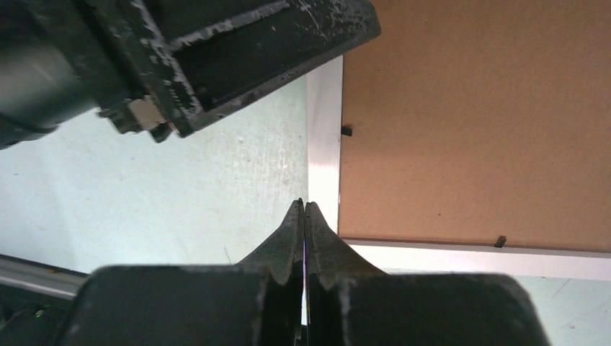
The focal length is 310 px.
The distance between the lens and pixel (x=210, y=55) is 10 centimetres.
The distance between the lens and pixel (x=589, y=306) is 24 centimetres.
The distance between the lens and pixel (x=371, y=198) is 22 centimetres.
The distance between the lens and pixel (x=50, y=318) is 31 centimetres.
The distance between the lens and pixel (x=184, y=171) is 23 centimetres.
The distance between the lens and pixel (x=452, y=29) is 16 centimetres.
